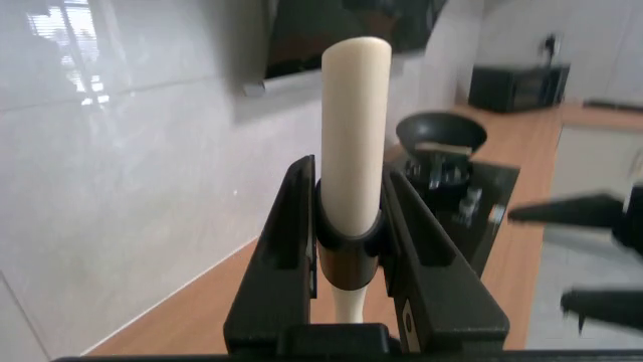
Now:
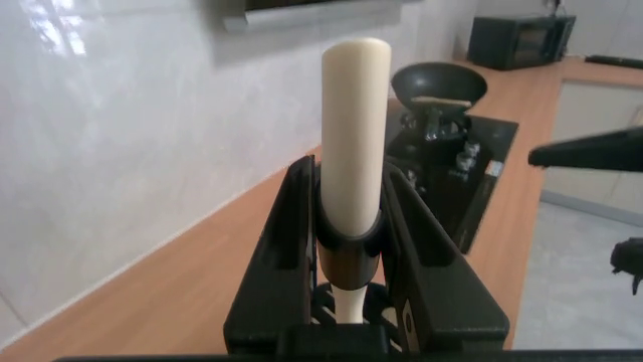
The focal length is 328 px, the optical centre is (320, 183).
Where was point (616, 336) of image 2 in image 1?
out of view
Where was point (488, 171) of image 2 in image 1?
[491, 216]
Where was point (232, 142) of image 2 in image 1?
[247, 190]
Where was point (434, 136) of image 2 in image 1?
[437, 182]
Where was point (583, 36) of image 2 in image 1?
[579, 83]
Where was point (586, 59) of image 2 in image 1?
[584, 103]
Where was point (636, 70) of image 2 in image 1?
[633, 114]
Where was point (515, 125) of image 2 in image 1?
[517, 169]
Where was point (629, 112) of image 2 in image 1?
[630, 154]
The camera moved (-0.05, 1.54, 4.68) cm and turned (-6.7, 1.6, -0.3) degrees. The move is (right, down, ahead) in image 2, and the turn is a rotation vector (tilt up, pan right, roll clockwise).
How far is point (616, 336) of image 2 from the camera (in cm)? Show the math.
Same point in image 1: out of view, so can't triangulate
Depth ≈ 122.1 cm
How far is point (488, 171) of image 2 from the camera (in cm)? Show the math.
Same point in image 1: (491, 216)
Lens distortion: small
With the camera's turn undone = (491, 216) rotated by (6.7, -1.6, 0.3) degrees = (479, 178)
Parallax in x = 479 − 488 = -9 px, too small to triangulate
Depth ≈ 80.2 cm
